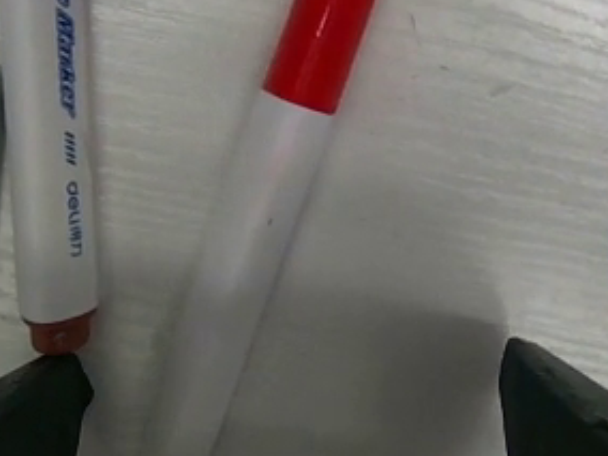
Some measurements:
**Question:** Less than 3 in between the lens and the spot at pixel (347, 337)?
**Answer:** no

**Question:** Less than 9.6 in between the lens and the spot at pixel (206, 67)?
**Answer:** yes

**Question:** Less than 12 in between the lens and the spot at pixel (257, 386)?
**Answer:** yes

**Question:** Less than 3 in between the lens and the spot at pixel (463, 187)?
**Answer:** no

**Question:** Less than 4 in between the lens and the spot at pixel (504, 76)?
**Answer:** no

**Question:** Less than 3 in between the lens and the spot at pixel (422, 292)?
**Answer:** no

